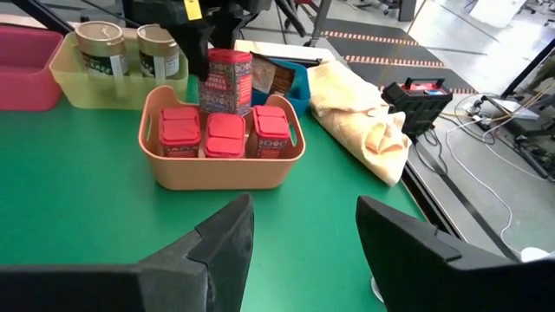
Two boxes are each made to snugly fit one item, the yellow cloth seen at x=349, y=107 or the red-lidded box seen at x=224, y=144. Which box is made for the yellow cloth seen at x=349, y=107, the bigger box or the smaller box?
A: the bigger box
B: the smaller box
A
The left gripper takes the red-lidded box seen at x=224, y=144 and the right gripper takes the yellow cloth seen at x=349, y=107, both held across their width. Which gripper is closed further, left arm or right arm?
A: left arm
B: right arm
A
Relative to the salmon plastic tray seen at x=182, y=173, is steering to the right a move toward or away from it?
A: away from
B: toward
A
